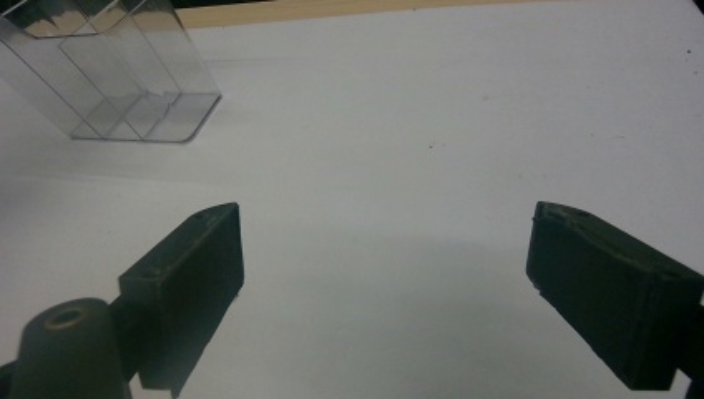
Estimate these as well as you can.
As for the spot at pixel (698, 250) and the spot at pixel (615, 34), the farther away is the spot at pixel (615, 34).
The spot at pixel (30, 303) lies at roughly 8.0 inches from the camera.
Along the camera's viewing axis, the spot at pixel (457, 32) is 11.1 inches out.
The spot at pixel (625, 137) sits 7.5 inches from the camera.
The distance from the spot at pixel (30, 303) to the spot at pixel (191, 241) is 8.0 inches.
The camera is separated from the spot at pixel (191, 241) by 2.9 inches.
